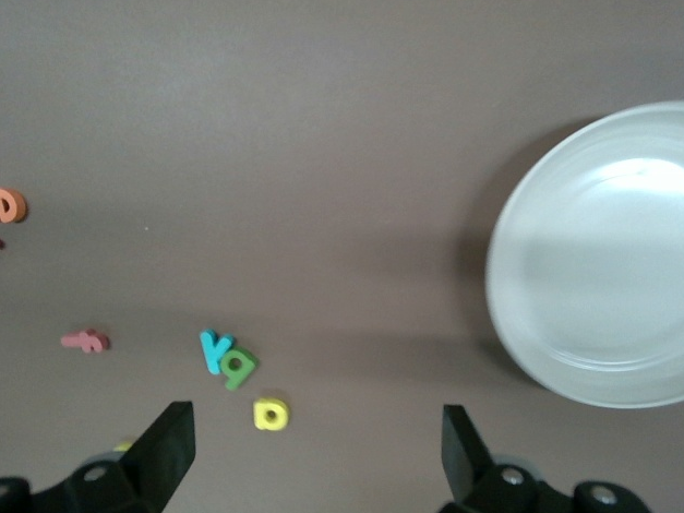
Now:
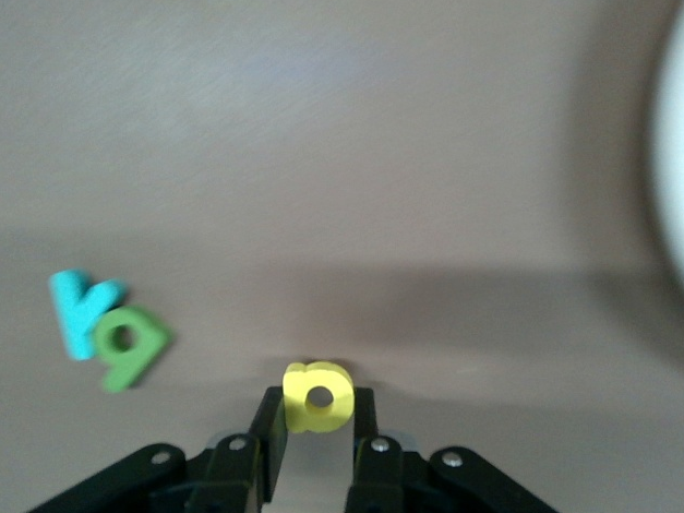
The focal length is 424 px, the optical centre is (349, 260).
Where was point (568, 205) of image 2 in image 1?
[456, 300]
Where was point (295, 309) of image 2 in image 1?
[320, 349]
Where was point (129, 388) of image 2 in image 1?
[238, 387]
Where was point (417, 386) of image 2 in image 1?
[383, 387]
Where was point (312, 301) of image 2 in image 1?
[328, 345]
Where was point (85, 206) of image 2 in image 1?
[214, 299]
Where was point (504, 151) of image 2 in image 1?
[423, 274]
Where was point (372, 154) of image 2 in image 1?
[356, 275]
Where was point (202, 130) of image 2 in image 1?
[271, 264]
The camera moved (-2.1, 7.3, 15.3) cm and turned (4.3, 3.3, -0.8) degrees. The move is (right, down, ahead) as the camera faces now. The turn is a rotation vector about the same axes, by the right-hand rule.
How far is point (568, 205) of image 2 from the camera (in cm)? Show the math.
Same point in image 1: (456, 300)
Lens distortion: small
Corrected for the turn = (456, 300) rotated by (-4.3, -3.3, 0.8) degrees = (431, 333)
Shift in x = 431 - 568 = -137 px
Pixels from centre = 431 - 349 = 82 px
Depth = (focal length * move right - pixels from centre * move ahead) / shift = (424 * (-2.1) - 82 * 15.3) / (-137) = (-890.4 - 1254.6) / (-137) = -2145 / (-137) = 15.7 cm
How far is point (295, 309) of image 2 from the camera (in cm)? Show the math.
Same point in image 1: (320, 349)
Lens distortion: small
Corrected for the turn = (320, 349) rotated by (-4.3, -3.3, 0.8) degrees = (293, 383)
Shift in y = 383 - 309 = 74 px
Pixels from centre = 383 - 260 = 123 px
Depth = (focal length * move down - pixels from centre * move ahead) / shift = (424 * 7.3 - 123 * 15.3) / 74 = (3095.2 - 1881.9) / 74 = 1213.3 / 74 = 16.4 cm
